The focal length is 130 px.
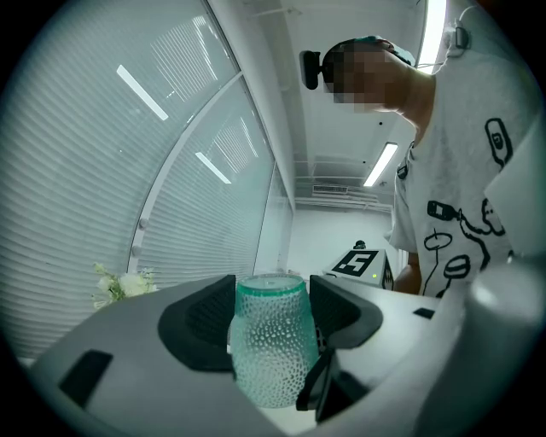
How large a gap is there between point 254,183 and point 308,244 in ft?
9.03

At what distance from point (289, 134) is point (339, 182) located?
2.00 metres

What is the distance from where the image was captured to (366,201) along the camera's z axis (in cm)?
303.9

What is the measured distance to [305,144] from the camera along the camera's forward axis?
254.6 centimetres

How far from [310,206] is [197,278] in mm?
3687

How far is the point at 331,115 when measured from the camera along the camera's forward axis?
1.73 metres

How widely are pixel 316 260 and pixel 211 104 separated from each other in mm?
3564

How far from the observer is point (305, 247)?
3409 mm

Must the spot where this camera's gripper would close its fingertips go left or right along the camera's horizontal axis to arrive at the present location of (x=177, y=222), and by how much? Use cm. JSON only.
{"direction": "left", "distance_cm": 42.5}

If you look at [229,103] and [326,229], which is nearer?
[229,103]

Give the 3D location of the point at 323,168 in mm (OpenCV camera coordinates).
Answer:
(1279, -1230, 3050)

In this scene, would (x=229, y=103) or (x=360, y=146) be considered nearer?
(x=229, y=103)

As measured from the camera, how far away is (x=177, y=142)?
0.42 metres

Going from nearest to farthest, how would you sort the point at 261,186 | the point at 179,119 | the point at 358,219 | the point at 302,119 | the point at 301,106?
the point at 179,119 → the point at 261,186 → the point at 301,106 → the point at 302,119 → the point at 358,219

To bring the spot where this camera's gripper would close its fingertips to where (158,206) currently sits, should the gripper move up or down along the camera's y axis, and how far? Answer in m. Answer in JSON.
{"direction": "up", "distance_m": 0.093}

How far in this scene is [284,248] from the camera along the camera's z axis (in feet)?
9.14

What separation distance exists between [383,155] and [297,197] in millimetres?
2374

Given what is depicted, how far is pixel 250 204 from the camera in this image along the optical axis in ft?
3.68

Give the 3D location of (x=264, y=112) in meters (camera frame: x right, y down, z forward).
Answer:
(-0.092, -1.076, 1.106)

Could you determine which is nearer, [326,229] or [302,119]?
[302,119]

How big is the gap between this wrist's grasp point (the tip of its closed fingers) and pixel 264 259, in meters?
1.55

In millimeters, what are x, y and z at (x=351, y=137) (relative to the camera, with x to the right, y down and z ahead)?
(1494, -1525, 2032)

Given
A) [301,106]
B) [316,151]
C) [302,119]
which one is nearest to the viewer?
[301,106]

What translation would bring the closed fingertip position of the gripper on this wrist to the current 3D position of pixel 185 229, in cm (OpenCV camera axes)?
(-41.7, 0.6, 41.5)

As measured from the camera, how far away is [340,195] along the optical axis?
323.0 cm

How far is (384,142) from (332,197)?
183.0cm

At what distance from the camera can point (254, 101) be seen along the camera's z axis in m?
0.91
